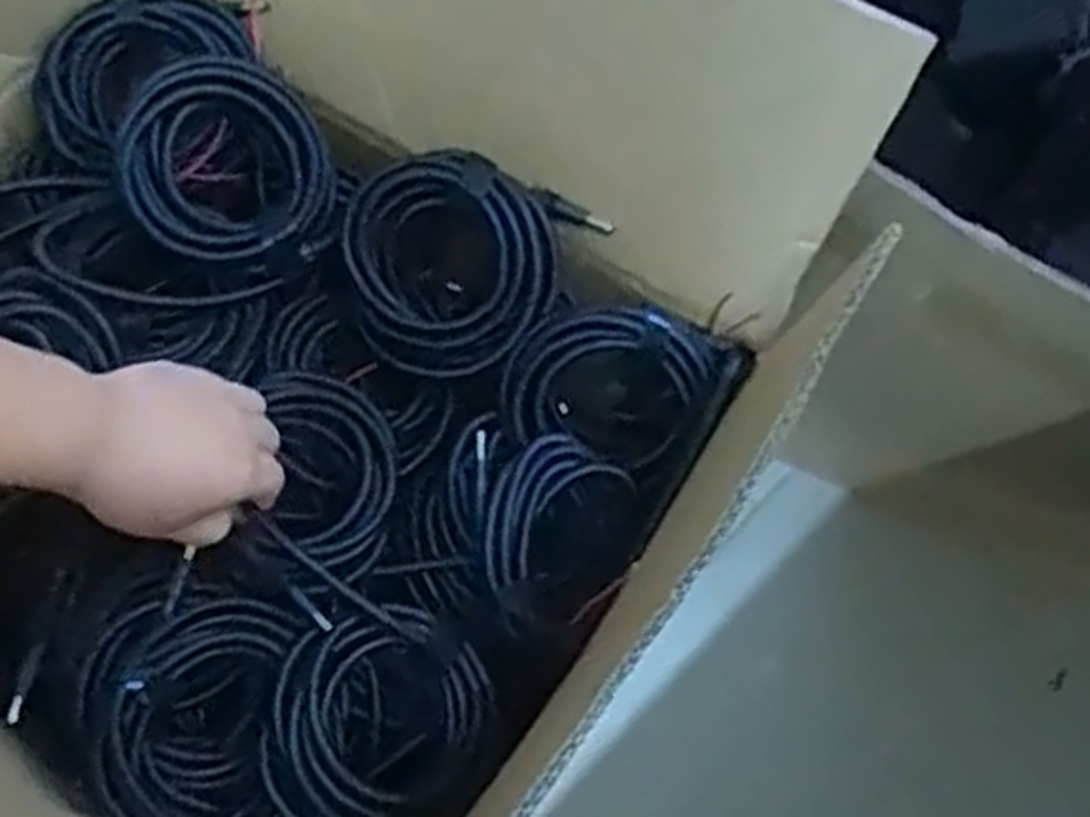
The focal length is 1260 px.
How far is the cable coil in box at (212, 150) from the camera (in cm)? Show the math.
Opposite edges: (113, 167), (335, 169)
Actual size ≈ 12.0 cm
Size in the image = √((335 - 113)² + (169 - 167)²) = 222 px
Depth = focal length · actual size / size in the image = 1260 · 12.0 / 222 = 68.1 cm
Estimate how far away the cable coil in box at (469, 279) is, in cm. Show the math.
Opposite edges: (349, 203), (547, 315)
Actual size ≈ 12.4 cm
Size in the image = √((547 - 349)² + (315 - 203)²) = 227 px
Depth = focal length · actual size / size in the image = 1260 · 12.4 / 227 = 68.8 cm
